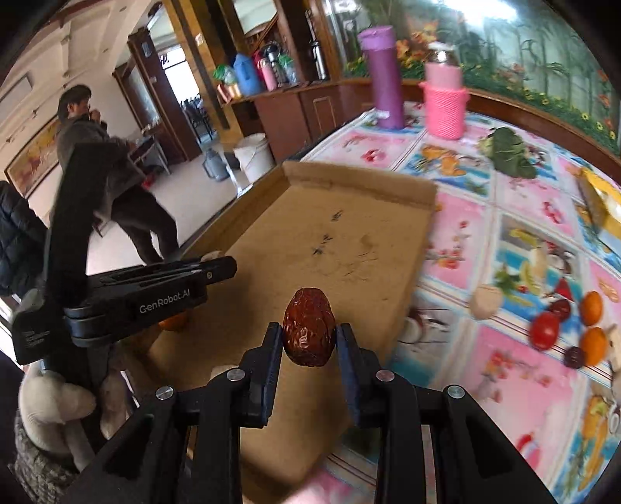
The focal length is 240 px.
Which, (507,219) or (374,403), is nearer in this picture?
(374,403)

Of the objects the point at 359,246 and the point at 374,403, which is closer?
the point at 374,403

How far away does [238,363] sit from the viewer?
0.17 m

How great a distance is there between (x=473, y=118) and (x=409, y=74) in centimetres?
84.4

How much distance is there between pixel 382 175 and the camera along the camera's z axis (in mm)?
237

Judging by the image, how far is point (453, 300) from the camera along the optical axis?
16.7 cm

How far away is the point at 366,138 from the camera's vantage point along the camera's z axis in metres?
0.39

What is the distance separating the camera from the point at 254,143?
5.834 ft

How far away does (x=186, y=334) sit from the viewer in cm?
20.4

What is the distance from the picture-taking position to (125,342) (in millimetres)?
178

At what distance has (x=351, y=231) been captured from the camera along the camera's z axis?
0.777 feet

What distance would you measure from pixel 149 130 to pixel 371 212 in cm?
449.8

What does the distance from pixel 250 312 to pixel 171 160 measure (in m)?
4.15

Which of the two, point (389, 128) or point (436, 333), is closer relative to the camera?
point (436, 333)

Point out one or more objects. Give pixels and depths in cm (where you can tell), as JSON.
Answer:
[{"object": "purple flask", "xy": [382, 77], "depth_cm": 31.8}, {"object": "wrinkled dark red date", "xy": [309, 326], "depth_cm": 11.4}, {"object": "orange fruit", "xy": [174, 321]}, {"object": "pink knitted bottle", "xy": [444, 97], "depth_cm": 27.2}]

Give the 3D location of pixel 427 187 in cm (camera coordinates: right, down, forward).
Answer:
(12.4, -8.3, 21.3)

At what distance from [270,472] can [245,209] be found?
268 mm

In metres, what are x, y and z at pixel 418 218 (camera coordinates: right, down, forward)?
(0.118, -0.051, 0.228)
